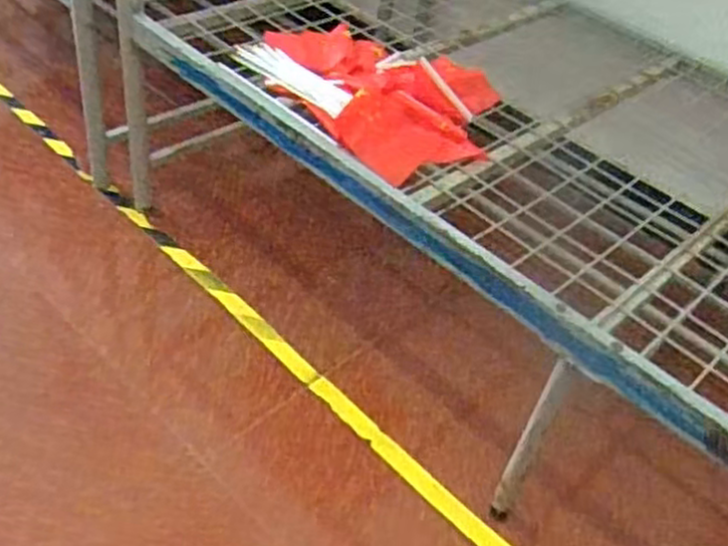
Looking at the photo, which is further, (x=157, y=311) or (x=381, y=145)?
(x=157, y=311)

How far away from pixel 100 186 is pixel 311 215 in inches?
18.58

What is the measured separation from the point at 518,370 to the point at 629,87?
1.886 feet

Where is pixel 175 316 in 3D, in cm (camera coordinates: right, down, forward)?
(-36.6, 8.4, 147.9)

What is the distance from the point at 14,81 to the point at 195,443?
1.722m

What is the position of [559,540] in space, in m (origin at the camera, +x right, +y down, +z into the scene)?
(0.333, 0.456, 1.298)

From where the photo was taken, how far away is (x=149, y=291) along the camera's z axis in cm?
152.4

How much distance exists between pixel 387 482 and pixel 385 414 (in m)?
0.158

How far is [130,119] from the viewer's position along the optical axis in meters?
1.584

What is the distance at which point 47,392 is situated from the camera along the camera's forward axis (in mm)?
1298

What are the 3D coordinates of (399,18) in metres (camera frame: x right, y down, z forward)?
(0.088, -0.626, 1.871)

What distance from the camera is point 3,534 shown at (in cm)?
108.3

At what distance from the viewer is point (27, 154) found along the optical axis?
1.776 m

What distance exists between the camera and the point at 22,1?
7.841ft

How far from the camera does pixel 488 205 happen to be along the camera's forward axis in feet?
3.685

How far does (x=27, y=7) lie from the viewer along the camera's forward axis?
94.23 inches

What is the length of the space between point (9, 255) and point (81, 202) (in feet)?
0.630

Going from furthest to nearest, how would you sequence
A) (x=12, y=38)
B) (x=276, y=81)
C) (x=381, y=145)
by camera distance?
1. (x=12, y=38)
2. (x=276, y=81)
3. (x=381, y=145)

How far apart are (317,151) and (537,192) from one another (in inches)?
13.32

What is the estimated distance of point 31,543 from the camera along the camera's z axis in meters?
1.082

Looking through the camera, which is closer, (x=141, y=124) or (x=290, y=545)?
(x=290, y=545)

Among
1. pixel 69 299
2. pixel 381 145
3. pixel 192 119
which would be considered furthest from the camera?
pixel 192 119

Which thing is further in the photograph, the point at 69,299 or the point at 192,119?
the point at 192,119
